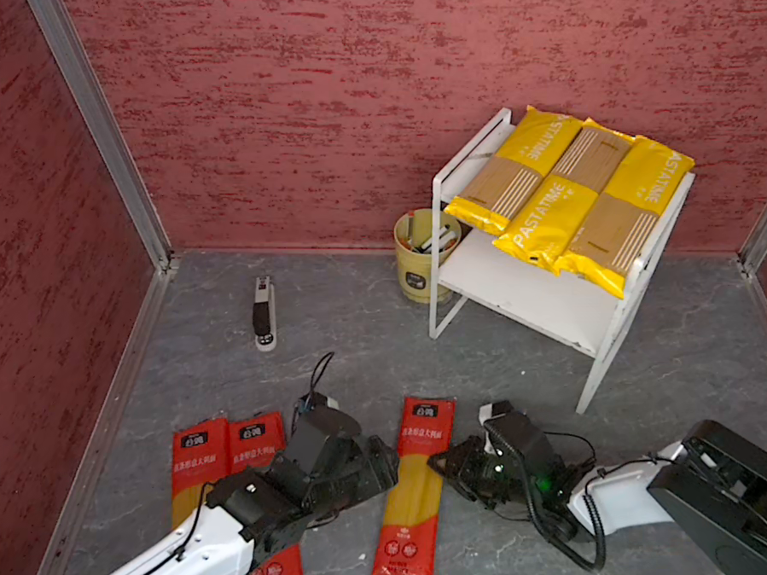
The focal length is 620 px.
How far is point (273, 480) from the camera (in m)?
0.64
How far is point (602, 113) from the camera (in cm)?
101.6
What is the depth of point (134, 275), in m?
1.18
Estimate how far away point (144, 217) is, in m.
1.18
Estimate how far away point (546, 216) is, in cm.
77.7
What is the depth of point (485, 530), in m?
0.89
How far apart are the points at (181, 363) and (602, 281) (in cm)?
73.0
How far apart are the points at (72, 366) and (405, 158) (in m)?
0.64
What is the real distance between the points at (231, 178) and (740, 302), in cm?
98.5
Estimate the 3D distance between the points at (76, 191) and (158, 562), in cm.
70.0
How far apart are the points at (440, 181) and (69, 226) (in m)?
0.59
